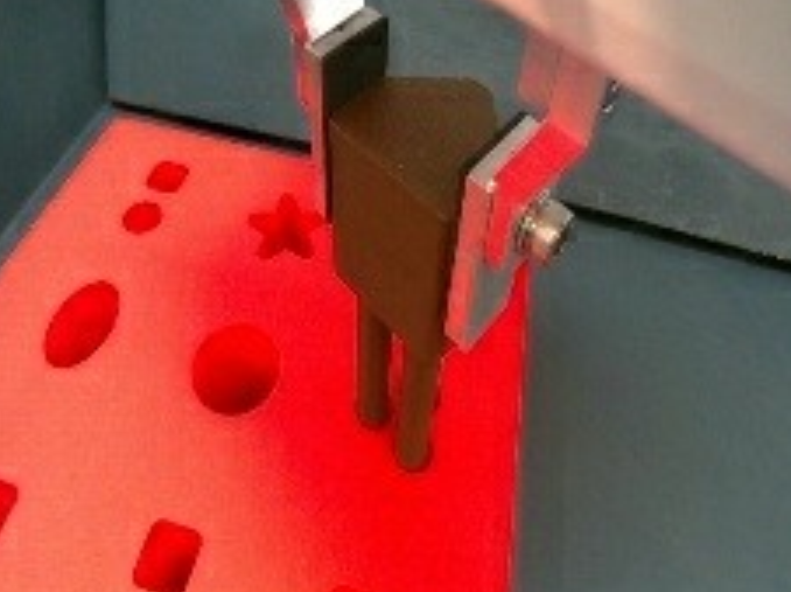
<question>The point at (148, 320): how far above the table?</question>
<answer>Its height is 0.048 meters.</answer>
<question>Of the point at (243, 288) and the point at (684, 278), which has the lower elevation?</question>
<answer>The point at (684, 278) is lower.</answer>
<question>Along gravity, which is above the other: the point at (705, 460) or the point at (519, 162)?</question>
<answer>The point at (519, 162) is higher.</answer>
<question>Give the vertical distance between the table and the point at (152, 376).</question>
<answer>Its height is 0.048 meters.</answer>
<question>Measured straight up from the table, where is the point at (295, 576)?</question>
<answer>It's 0.048 meters up.</answer>
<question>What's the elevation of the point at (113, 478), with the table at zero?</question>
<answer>Its height is 0.048 meters.</answer>
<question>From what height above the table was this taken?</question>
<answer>It's 0.220 meters up.</answer>
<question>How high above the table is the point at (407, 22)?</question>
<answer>It's 0.057 meters up.</answer>
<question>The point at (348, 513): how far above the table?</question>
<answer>Its height is 0.048 meters.</answer>
